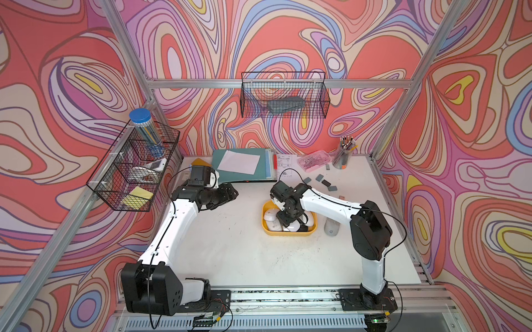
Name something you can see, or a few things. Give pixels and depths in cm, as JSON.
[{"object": "dark eraser in basket", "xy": [276, 106], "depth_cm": 90.4}, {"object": "white paper sheet", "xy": [234, 161], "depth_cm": 116.6}, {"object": "blue lid pencil jar", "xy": [144, 124], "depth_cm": 72.5}, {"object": "yellow sticky notes", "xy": [138, 197], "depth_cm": 64.0}, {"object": "pink plastic clip box", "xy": [309, 162], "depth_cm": 118.9}, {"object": "mesh pen cup", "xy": [340, 160], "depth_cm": 114.5}]
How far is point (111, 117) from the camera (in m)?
0.72
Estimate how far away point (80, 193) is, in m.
0.61
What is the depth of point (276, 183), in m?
0.75
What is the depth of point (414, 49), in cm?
82.5
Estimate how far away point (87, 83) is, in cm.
62.8
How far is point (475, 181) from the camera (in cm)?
65.0
